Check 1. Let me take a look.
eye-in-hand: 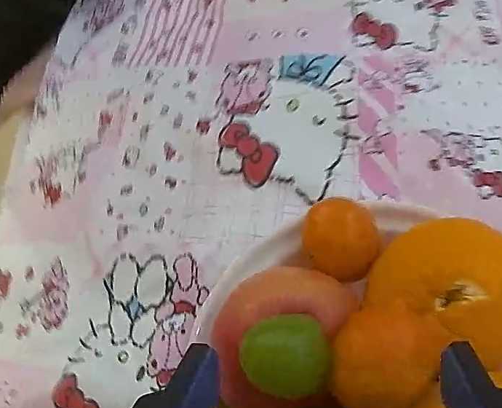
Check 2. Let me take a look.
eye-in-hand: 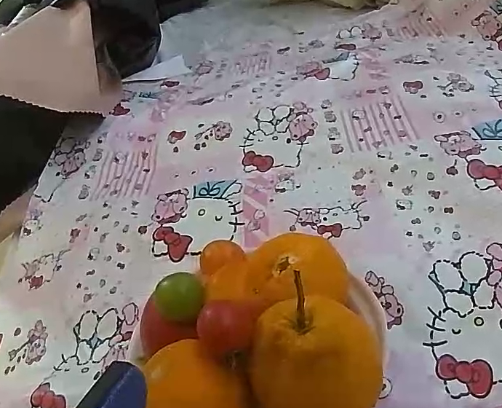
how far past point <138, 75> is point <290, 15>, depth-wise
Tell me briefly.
That's about 0.212 m.
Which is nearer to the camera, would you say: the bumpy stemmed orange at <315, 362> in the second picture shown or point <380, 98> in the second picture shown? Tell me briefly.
The bumpy stemmed orange at <315, 362> in the second picture shown, it seems.
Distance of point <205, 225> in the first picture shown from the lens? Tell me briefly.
Its depth is about 0.295 m.
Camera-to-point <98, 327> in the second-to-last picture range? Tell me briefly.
Its depth is about 0.284 m.
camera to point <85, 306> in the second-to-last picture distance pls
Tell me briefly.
0.294 m, roughly.
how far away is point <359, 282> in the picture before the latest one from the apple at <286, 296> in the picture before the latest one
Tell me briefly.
They're about 0.046 m apart.
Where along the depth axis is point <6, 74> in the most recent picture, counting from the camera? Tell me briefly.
That's 0.537 m.
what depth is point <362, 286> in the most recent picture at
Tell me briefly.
It's 0.328 m away.
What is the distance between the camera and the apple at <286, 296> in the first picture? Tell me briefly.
0.188 m.
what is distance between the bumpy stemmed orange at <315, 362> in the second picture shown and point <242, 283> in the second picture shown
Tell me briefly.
They're about 0.079 m apart.
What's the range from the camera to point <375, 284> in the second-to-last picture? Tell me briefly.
Around 0.196 m.
